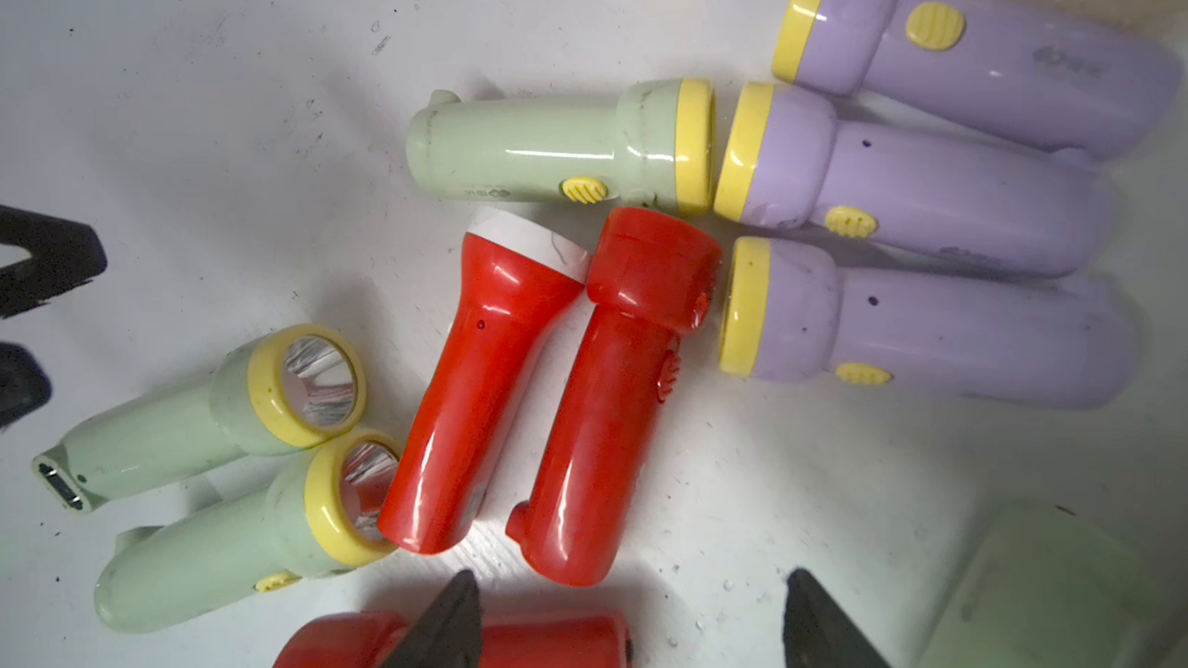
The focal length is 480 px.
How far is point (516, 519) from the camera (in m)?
0.168
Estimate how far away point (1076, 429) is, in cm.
16.8
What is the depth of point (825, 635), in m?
0.076
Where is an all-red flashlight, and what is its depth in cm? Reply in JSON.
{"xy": [653, 268], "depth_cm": 15.5}
